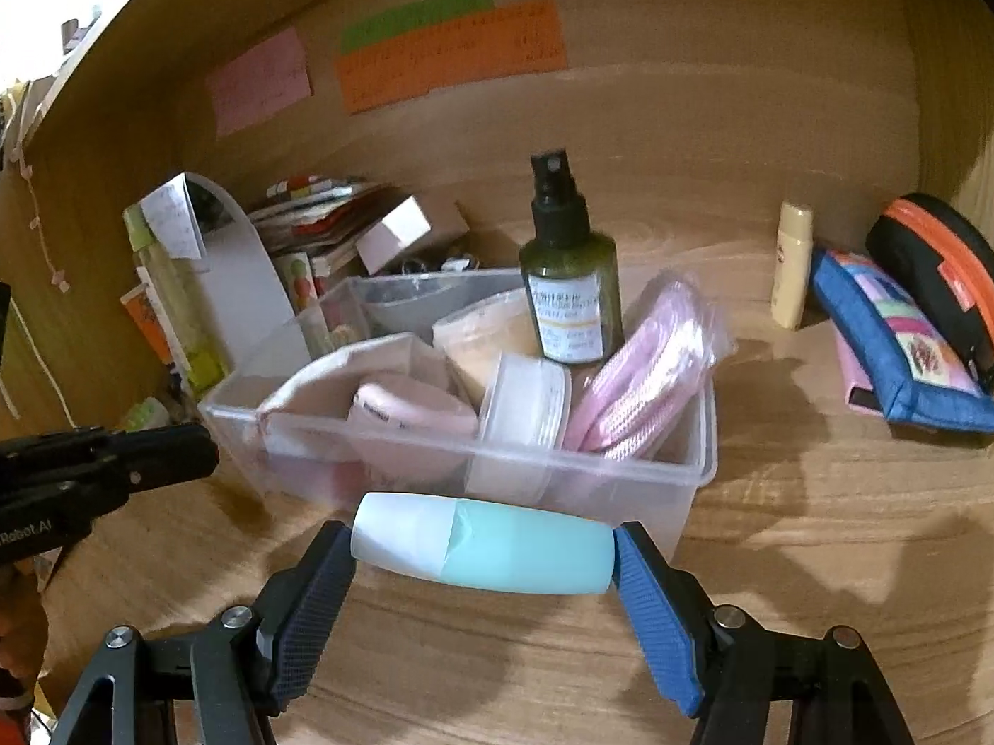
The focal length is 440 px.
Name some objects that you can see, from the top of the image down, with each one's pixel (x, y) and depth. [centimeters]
- pink sticky note: [272, 76]; 30.5 cm
- small white box: [419, 223]; 31.3 cm
- cream yellow bottle: [794, 244]; 24.3 cm
- dark green spray bottle: [569, 269]; 15.8 cm
- pink mesh bundle: [675, 336]; 14.8 cm
- round white container: [527, 402]; 17.2 cm
- clear plastic bin: [332, 462]; 19.9 cm

